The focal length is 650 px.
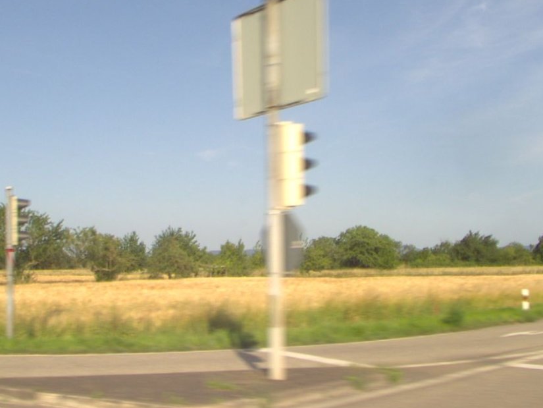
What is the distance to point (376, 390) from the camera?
30.1 feet

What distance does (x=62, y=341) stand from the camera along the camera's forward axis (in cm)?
1429

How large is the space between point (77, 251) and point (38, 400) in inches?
1961

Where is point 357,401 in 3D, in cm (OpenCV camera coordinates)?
(109, 241, 824)

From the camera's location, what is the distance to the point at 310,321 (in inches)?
798

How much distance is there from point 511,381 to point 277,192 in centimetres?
451

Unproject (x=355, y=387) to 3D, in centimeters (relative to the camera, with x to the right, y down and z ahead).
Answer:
(117, 245, 902)

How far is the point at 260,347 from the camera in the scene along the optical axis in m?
15.7

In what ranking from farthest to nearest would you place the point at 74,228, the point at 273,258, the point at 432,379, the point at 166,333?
the point at 74,228 → the point at 166,333 → the point at 432,379 → the point at 273,258

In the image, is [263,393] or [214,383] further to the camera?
[214,383]

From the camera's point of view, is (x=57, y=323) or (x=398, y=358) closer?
(x=398, y=358)

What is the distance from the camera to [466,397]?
8.67 metres

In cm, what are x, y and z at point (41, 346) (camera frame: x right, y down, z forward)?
(-518, 305, 1388)

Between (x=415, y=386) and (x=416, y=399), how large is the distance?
121cm

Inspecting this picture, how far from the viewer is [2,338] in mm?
14001

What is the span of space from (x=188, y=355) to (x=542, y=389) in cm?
703

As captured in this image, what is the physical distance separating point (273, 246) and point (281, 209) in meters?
0.52

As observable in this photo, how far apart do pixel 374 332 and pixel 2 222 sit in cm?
4125

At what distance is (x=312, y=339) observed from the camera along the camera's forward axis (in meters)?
16.6

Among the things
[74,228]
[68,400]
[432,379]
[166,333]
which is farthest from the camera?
[74,228]

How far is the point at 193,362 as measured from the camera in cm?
1223

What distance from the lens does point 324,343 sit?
16533 mm

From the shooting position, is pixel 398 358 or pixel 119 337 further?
pixel 119 337
